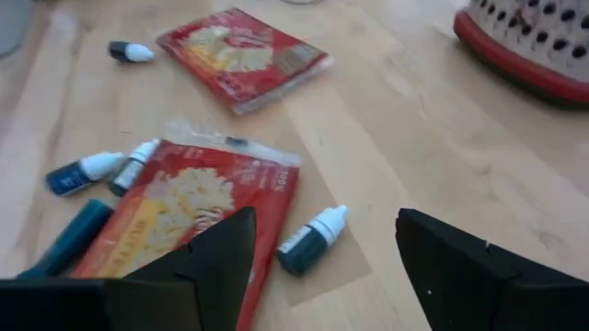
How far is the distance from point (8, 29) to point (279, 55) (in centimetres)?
33.8

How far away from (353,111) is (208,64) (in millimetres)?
140

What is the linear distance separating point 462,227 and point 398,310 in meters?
0.06

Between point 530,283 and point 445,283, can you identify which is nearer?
point 530,283

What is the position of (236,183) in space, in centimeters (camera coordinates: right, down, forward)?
(-3.8, 1.0, 19.2)

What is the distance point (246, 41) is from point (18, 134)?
0.22 m

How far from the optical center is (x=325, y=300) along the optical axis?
0.15 m

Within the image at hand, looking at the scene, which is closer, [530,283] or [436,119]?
[530,283]

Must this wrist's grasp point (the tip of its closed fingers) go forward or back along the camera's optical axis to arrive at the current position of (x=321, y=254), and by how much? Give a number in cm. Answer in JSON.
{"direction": "forward", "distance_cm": 5.5}

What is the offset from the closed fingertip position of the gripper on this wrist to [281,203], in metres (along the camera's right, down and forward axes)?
(-0.019, 0.003, 0.072)

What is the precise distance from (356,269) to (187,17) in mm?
366

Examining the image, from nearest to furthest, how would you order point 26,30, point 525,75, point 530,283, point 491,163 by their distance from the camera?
point 530,283
point 491,163
point 525,75
point 26,30

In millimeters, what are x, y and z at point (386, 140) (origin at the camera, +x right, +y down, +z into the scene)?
(67, -20, 219)

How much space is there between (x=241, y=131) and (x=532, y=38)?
0.23 m

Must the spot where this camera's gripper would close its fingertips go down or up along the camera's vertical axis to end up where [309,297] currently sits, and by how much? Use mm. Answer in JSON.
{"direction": "down", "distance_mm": 50}

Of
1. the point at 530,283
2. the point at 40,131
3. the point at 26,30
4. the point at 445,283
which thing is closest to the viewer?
the point at 530,283

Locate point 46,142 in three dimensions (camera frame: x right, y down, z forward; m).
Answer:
(-0.209, -0.021, 0.247)

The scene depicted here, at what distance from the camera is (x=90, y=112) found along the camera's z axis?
26.8 centimetres

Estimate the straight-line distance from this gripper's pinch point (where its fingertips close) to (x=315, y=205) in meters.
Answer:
0.08

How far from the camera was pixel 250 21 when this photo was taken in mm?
326

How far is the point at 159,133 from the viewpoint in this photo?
0.24 meters

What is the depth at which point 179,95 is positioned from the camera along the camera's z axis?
0.896 ft

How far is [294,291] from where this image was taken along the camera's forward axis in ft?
0.52

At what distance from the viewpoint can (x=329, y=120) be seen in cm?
23.7

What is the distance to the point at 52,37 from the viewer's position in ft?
1.22

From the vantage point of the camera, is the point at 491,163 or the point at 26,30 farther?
the point at 26,30

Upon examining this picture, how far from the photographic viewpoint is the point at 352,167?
206 millimetres
